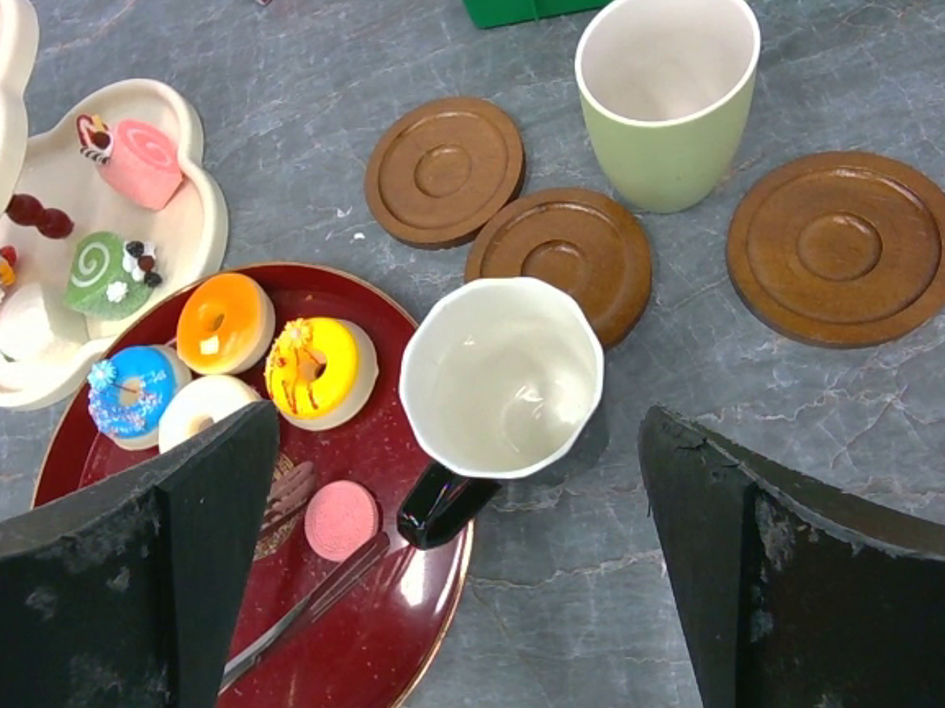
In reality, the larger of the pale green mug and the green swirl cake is the pale green mug.
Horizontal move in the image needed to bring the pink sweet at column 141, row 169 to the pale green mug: right.
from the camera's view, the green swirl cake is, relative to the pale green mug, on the left.
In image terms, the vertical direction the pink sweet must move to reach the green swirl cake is down.
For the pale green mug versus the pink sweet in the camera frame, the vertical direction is up.
